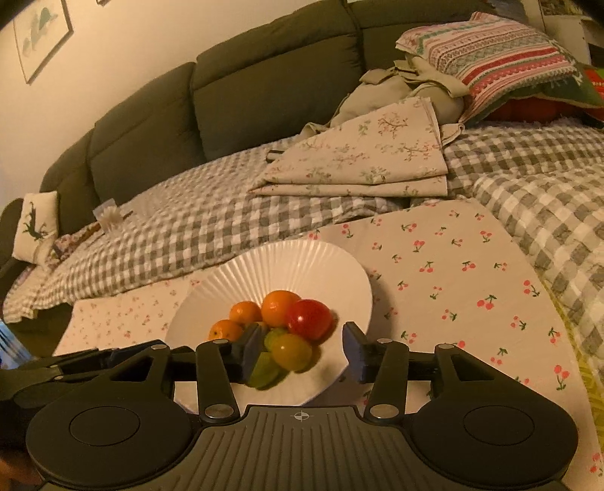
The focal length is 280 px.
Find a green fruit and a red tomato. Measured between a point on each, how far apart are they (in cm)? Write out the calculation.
Green fruit: at (267, 370), depth ≈ 20.8 cm
Red tomato: at (309, 319), depth ≈ 22.7 cm
Gap across the image ≈ 5.0 cm
Depth gap = 22.7 - 20.8 = 1.9 cm
Total distance = √(gap across the image² + depth gap²) = √(5.0² + 1.9²) = 5.3 cm
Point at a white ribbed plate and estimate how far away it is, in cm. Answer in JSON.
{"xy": [317, 270], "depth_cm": 29.3}
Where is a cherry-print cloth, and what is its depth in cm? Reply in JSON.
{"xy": [449, 277], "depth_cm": 24.1}
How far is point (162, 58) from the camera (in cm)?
86.1
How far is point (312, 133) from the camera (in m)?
0.638
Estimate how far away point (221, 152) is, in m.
0.859
